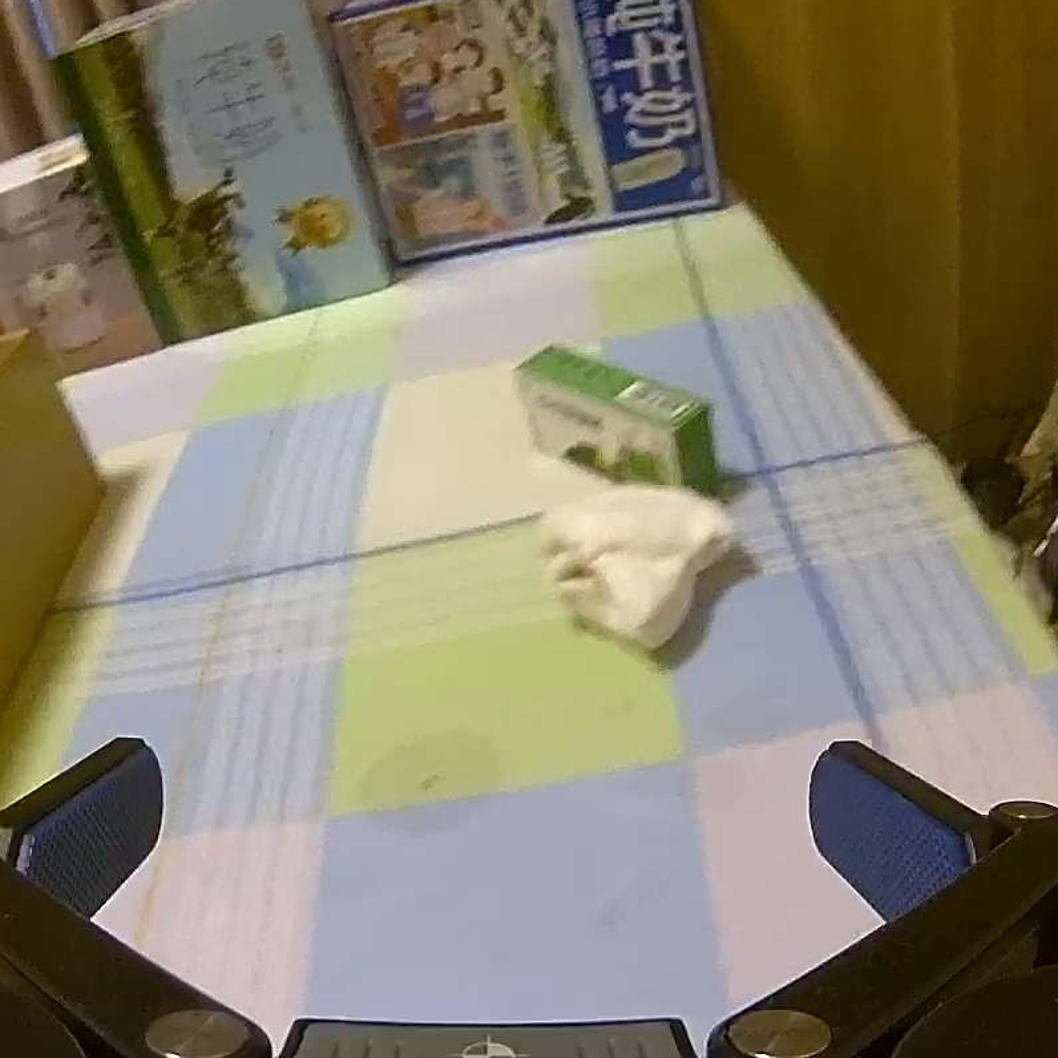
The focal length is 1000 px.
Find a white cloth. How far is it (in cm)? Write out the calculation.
Location: (633, 546)
Edges: (562, 505), (693, 589)
Size in pixels = √((693 − 562)² + (589 − 505)²) = 156 px
Physical size ≈ 7.2 cm
Distance = focal length × physical size / size in pixels = 1000 × 7.2 / 156 = 46.2 cm
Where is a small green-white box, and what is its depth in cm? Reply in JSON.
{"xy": [633, 427], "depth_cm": 49.2}
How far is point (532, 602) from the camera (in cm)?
47.8
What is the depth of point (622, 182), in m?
0.783
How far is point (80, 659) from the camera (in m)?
0.518
